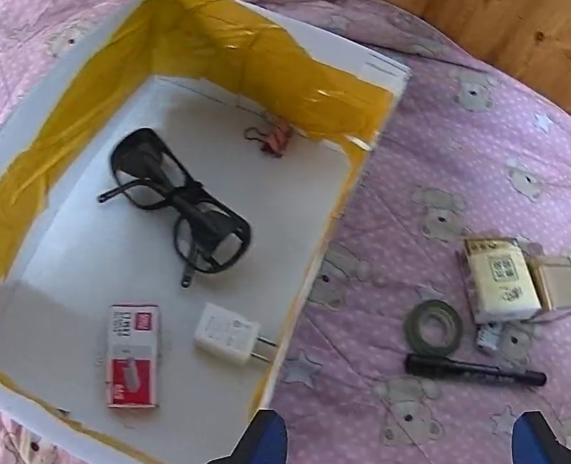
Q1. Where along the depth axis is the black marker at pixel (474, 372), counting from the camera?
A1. ~31.3 centimeters

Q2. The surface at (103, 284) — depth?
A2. ~31.6 centimeters

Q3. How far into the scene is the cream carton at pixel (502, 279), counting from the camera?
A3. ~33.3 centimeters

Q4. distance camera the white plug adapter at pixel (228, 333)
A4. ~29.5 centimeters

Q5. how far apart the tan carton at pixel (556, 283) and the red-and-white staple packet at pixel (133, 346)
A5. ~34.5 centimeters

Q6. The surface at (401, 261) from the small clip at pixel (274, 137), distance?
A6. ~15.7 centimeters

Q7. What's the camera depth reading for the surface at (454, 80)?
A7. ~43.5 centimeters

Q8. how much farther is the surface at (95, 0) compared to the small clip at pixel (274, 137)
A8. ~5.9 centimeters

